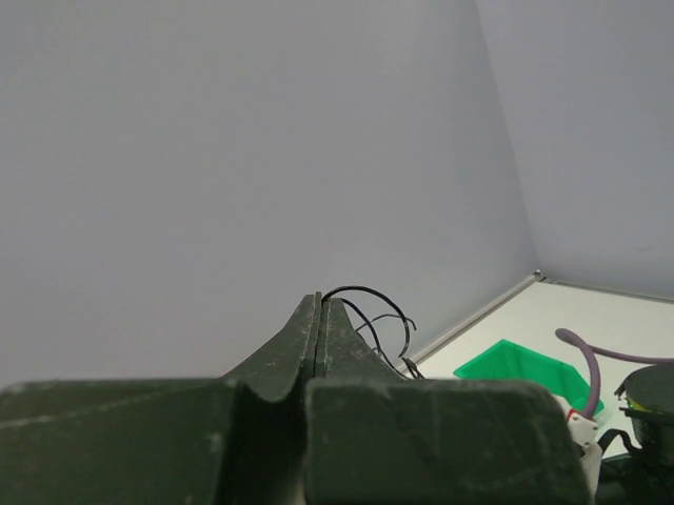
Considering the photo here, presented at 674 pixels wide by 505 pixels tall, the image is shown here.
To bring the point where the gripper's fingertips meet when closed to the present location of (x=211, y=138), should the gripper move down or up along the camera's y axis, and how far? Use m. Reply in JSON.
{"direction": "up", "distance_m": 0.215}

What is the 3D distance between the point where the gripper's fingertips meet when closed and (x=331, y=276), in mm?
664

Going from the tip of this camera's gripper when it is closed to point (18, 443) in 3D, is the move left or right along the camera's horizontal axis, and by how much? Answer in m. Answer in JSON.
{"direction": "left", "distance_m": 0.019}

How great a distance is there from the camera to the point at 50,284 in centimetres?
59.8

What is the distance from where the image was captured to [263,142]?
0.72 metres

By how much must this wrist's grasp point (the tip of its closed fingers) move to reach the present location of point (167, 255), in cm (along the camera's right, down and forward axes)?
(-27.5, -2.2, 52.1)

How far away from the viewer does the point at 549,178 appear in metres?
0.96

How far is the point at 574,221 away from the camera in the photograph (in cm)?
94.8

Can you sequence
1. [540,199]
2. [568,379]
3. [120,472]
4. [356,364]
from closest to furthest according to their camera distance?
[120,472], [356,364], [568,379], [540,199]

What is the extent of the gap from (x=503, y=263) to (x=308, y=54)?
67.4cm

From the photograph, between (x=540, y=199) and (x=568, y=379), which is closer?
(x=568, y=379)

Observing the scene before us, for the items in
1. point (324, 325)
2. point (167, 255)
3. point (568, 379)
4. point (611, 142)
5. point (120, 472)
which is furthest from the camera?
point (611, 142)

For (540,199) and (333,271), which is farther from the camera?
(540,199)

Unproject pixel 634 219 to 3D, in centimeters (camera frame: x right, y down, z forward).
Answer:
(60.0, -8.0, 83.1)

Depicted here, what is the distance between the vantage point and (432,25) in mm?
856

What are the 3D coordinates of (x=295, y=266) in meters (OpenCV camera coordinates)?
(-0.084, 0.016, 0.776)

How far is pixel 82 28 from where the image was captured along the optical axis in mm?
583

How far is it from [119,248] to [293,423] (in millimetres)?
673

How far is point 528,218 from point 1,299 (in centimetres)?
108.7

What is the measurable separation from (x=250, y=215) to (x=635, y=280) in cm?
82.1

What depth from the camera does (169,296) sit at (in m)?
0.68

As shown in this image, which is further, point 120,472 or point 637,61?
point 637,61

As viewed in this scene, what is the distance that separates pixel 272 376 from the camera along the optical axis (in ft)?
0.25

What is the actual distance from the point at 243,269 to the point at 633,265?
81.0cm

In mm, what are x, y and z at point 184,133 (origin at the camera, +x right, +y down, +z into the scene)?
(-250, -202, 660)

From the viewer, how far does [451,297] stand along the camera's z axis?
3.169 ft

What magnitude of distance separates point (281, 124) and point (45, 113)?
35.0 cm
